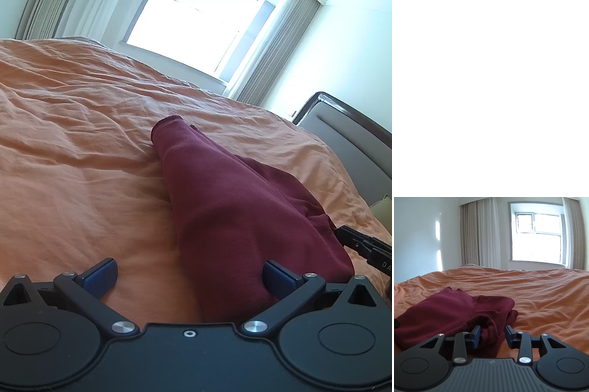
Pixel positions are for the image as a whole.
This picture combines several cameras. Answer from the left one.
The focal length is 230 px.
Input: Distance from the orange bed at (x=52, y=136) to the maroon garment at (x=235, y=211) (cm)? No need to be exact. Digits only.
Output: 23
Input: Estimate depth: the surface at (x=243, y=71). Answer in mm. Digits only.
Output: 2510
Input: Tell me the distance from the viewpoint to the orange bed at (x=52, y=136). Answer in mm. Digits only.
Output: 226
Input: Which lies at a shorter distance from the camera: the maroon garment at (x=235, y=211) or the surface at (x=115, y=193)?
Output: maroon garment at (x=235, y=211)
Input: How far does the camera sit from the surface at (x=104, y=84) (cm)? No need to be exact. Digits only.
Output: 41
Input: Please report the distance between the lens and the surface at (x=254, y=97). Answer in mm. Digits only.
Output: 2732
